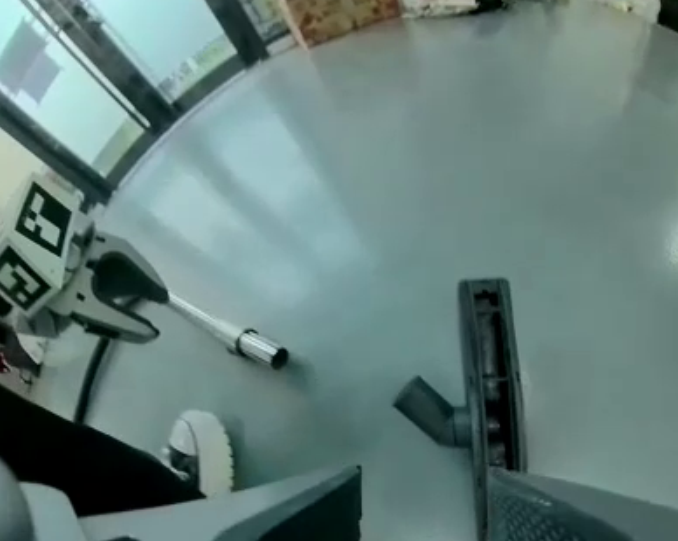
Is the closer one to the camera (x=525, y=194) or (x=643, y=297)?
(x=643, y=297)

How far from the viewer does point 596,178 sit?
0.939 feet

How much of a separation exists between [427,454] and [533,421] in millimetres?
119

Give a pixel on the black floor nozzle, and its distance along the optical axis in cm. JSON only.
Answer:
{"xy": [488, 370], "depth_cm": 18.7}

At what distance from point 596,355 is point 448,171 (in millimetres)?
349

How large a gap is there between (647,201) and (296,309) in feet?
1.82

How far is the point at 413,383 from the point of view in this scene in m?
0.24

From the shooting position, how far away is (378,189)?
455 millimetres

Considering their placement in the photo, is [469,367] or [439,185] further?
[439,185]

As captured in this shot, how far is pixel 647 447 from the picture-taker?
102 mm

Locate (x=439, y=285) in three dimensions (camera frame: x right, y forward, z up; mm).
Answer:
(121, 311, -15)

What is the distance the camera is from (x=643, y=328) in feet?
0.53

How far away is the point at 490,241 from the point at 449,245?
0.05 m

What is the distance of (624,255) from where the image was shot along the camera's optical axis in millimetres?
214

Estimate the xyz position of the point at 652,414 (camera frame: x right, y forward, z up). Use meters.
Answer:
(0.308, 0.115, -0.127)

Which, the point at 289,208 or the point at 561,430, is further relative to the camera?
the point at 289,208

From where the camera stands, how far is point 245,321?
0.44m

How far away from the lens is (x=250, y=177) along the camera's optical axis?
0.70 metres
